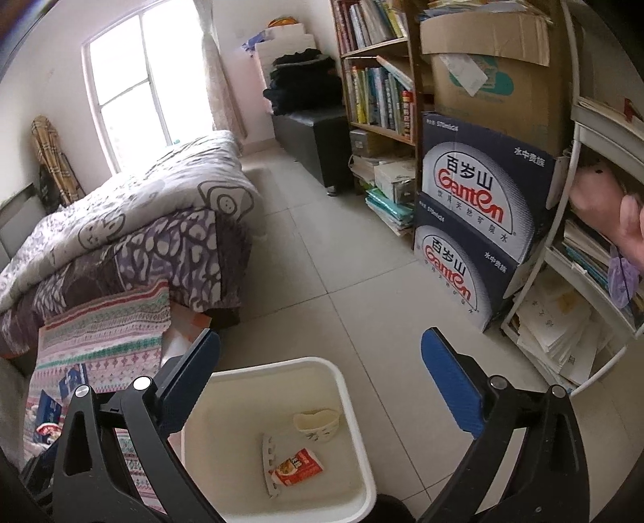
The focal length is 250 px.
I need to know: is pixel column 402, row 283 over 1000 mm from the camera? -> No.
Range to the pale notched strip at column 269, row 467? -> Roughly 370 mm.
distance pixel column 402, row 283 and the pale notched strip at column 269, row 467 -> Roughly 611 mm.
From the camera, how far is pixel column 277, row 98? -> Roughly 1335 mm.
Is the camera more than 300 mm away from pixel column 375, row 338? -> Yes.
